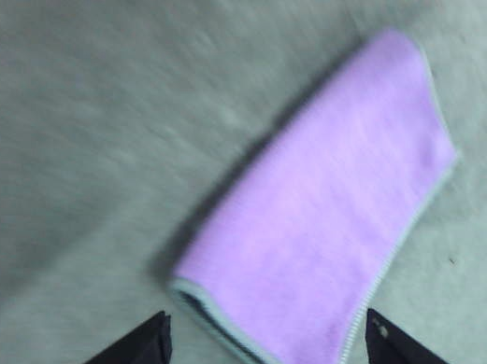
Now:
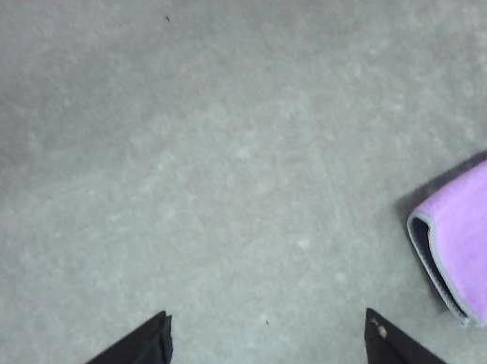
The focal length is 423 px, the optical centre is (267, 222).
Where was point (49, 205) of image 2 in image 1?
out of view
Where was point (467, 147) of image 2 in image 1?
[233, 136]
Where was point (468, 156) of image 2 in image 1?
[239, 150]
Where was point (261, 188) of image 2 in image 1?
out of view
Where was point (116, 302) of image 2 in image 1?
out of view
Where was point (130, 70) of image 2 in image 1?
out of view
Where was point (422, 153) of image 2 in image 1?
[163, 173]
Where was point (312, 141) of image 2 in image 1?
out of view
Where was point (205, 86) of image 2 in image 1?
out of view
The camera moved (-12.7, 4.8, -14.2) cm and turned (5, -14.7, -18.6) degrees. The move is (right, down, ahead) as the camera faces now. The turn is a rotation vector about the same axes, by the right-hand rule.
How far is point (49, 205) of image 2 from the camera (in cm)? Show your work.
Match in image 1: out of view, so can't triangulate
Depth ~ 29.7 cm
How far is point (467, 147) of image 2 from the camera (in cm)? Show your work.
Match in image 1: (233, 136)
Lens distortion: small
With the camera's turn undone = (233, 136) rotated by (-5, 14.7, 18.6) degrees = (364, 183)
Parallax in x = 364 - 467 = -103 px
Pixels from centre = 364 - 267 = 97 px
Depth = (focal length * move right - pixels from centre * move ahead) / parallax = (423 * (-12.7) - 97 * (-14.2)) / (-103) = (-5372.1 - (-1377.4)) / (-103) = -3994.7 / (-103) = 38.8 cm
